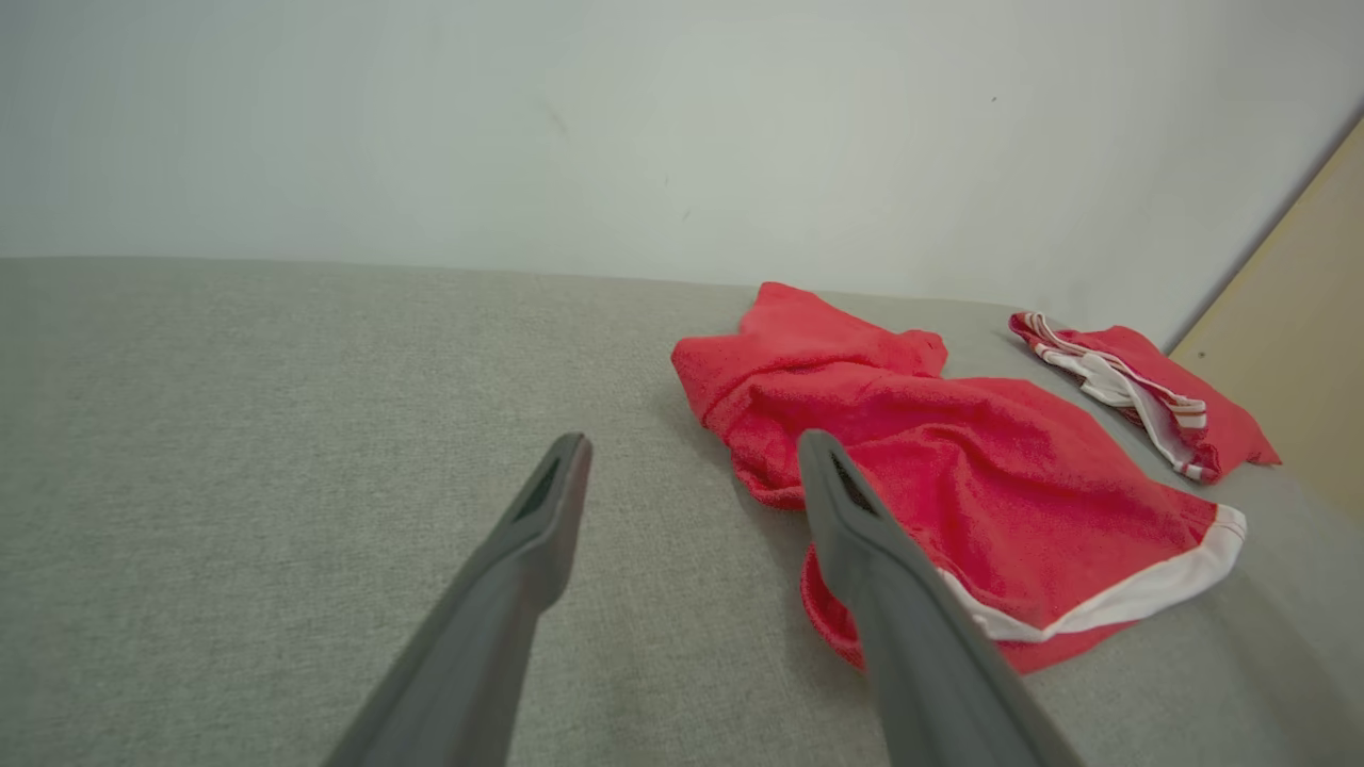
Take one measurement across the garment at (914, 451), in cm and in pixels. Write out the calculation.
Physical size ~ 23.6 cm
Endpoints: (734, 334), (1157, 609)
Size in pixels = sqrt((1157 - 734)**2 + (609 - 334)**2) = 505 px
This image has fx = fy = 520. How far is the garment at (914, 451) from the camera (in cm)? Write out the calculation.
Depth = focal length * physical size / size in pixels = 520 * 23.6 / 505 = 24.3 cm
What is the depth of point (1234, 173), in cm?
86.6
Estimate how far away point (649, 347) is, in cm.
30.8
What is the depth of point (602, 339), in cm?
30.7
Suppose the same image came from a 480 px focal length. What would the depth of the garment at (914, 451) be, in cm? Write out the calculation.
Depth = focal length * physical size / size in pixels = 480 * 23.6 / 505 = 22.4 cm
